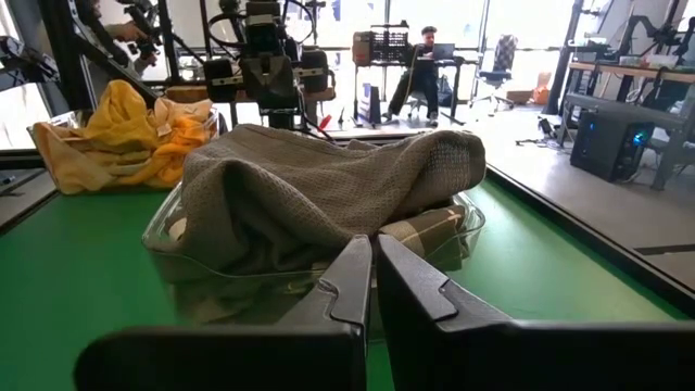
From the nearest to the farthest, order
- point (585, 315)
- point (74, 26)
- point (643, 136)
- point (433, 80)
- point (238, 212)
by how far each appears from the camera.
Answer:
point (238, 212)
point (585, 315)
point (74, 26)
point (643, 136)
point (433, 80)

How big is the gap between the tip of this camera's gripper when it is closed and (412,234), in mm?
152

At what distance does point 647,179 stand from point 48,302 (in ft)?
13.073

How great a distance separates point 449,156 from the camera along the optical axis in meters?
0.284

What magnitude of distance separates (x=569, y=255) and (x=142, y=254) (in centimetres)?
51.1

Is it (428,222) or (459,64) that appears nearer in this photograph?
(428,222)

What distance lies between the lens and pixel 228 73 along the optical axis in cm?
52.9

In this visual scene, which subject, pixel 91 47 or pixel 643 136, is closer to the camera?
pixel 91 47

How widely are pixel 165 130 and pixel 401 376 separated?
59.3 centimetres

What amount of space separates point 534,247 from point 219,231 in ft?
1.270

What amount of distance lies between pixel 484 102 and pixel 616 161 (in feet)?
6.096

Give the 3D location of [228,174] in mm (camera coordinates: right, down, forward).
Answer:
(-70, -13, 208)

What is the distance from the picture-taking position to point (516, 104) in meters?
4.421

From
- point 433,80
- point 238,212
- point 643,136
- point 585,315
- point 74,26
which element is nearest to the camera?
point 238,212

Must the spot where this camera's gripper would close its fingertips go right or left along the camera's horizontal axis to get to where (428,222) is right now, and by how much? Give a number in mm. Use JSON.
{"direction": "right", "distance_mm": 51}

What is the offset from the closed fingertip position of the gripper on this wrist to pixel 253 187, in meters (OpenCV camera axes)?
(-0.067, -0.024, 0.105)

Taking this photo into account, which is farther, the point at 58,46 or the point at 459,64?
the point at 459,64

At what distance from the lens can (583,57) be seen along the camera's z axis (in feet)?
12.218

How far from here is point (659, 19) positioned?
314.0 centimetres

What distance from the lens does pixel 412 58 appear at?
4.042 m

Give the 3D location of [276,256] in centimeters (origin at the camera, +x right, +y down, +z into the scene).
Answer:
(-4.8, 4.1, 23.7)

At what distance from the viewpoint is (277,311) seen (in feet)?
0.832

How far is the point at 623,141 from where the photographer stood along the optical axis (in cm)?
292.9

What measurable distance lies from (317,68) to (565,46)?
442.7 cm

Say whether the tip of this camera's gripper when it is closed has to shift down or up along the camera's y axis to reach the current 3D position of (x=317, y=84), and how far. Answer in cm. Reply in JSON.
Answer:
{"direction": "up", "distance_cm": 19.4}

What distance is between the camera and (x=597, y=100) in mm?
3346

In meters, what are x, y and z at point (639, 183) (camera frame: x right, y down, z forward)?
(2.503, -0.113, 2.989)
